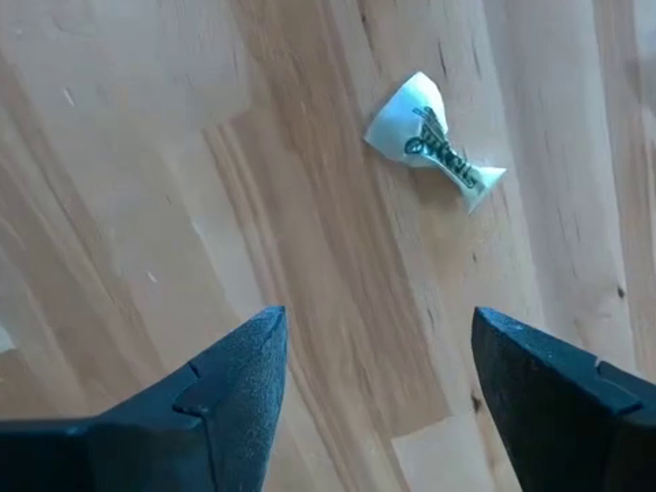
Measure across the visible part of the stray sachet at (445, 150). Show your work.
Real size ≈ 5.4 cm
Opposite edges: (388, 101), (490, 189)
Size in the image = √((490 - 388)² + (189 - 101)²) = 135 px
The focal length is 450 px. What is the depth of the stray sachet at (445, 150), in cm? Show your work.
Distance = focal length · real size / size in the image = 450 · 5.4 / 135 = 18.0 cm
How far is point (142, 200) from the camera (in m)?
0.17
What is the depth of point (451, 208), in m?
0.19
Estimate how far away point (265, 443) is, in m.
0.09
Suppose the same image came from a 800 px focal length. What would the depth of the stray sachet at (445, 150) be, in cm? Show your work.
Distance = focal length · real size / size in the image = 800 · 5.4 / 135 = 32.0 cm
